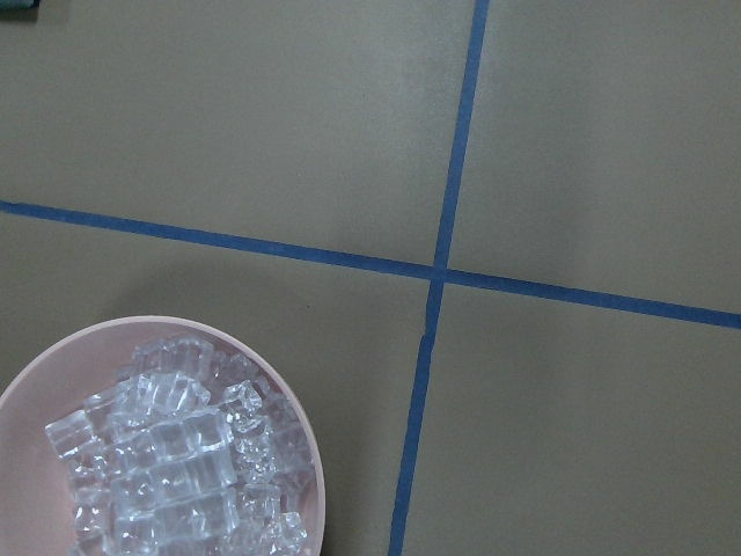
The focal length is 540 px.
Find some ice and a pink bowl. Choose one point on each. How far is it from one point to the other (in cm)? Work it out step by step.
Ice: at (71, 431), depth ≈ 34.3 cm
Pink bowl: at (78, 365), depth ≈ 32.8 cm
Gap in the image plane ≈ 4.7 cm
Depth gap = 34.3 − 32.8 = 1.5 cm
Straight-line distance = √(gap in the image plane² + depth gap²) = √(4.7² + 1.5²) = 4.9 cm
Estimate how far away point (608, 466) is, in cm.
36.5
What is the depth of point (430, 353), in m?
0.382
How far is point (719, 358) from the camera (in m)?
0.367
